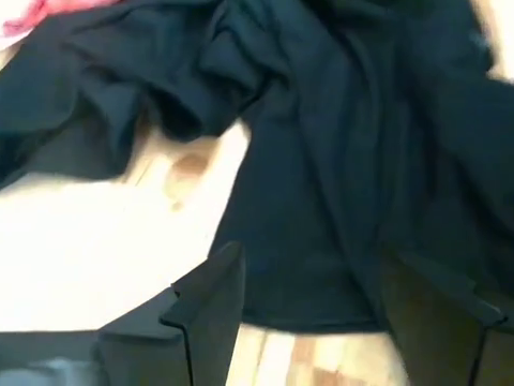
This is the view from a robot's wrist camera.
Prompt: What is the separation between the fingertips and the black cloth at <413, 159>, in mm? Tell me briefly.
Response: 88 mm away.

